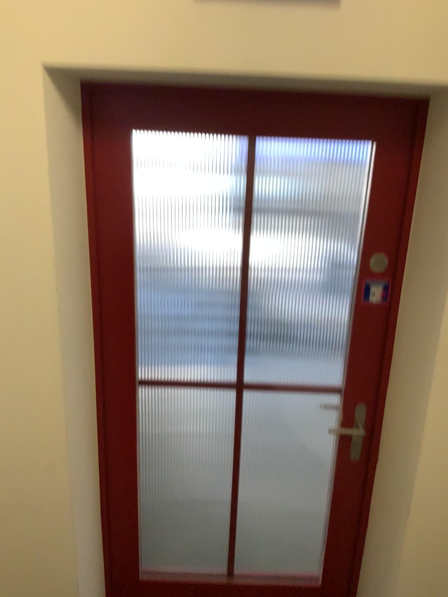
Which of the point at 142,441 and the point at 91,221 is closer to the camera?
the point at 91,221

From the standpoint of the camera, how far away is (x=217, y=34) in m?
1.14

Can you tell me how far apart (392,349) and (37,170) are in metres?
1.25

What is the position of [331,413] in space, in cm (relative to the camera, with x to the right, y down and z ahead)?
(41, 44, 192)

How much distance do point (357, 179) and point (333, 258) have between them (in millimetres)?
937

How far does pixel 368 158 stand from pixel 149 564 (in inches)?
82.9

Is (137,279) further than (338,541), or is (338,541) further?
(338,541)

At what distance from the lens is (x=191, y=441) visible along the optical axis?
3301mm

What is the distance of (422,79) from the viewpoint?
46.8 inches

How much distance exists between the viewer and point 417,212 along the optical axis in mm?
1508

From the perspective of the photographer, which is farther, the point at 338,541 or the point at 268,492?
the point at 268,492

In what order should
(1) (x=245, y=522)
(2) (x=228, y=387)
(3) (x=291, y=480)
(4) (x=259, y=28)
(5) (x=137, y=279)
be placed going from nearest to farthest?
(4) (x=259, y=28)
(5) (x=137, y=279)
(2) (x=228, y=387)
(1) (x=245, y=522)
(3) (x=291, y=480)

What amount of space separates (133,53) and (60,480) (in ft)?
3.94

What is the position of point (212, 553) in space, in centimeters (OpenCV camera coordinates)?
(-6, 127, 250)

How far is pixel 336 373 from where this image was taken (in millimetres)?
2908

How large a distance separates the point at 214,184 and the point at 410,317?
743 millimetres

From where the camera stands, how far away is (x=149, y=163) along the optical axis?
1.59m

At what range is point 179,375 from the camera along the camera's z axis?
1.85 meters

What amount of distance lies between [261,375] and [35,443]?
1.55 m

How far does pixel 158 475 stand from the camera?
120 inches

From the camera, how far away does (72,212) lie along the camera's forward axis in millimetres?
1466

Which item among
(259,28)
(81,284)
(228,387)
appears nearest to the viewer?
(259,28)

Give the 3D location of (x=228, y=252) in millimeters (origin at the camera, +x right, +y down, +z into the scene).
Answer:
(13, -153, 1718)
